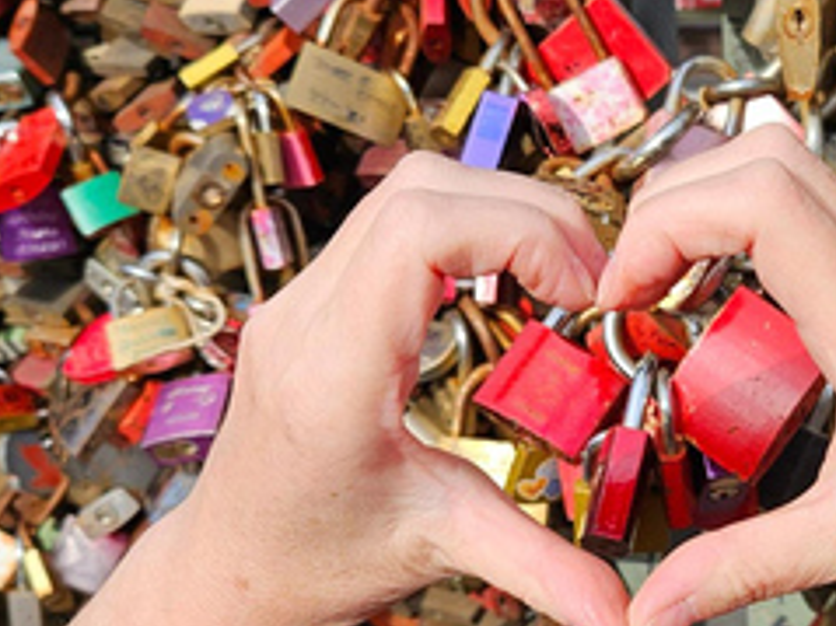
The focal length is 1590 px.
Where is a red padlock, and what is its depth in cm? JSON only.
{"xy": [620, 473], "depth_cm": 45.7}
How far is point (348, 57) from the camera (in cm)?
60.7
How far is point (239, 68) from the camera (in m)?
0.651
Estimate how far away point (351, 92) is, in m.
0.602
